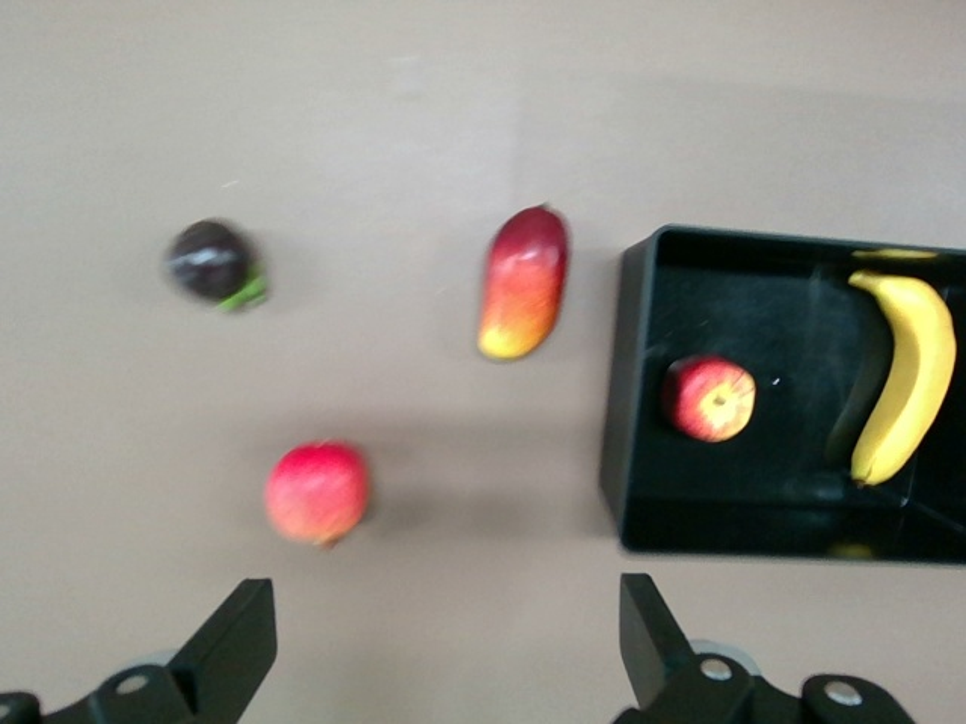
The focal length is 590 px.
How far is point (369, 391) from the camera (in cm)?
50.1
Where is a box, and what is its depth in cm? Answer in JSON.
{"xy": [627, 406], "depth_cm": 43.9}
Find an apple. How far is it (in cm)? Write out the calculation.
Pixel: (711, 398)
Endpoints: (663, 399), (755, 399)
Apparent size = 755 - 663 = 92 px
Real size ~ 7.0 cm
Depth = focal length * real size / apparent size = 590 * 7.0 / 92 = 44.9 cm
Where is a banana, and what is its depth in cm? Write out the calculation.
Pixel: (904, 377)
Endpoints: (902, 276), (904, 464)
Apparent size = sqrt((904 - 902)**2 + (464 - 276)**2) = 188 px
Real size ~ 16.5 cm
Depth = focal length * real size / apparent size = 590 * 16.5 / 188 = 51.8 cm
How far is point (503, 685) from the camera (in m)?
0.558
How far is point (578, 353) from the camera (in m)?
0.511
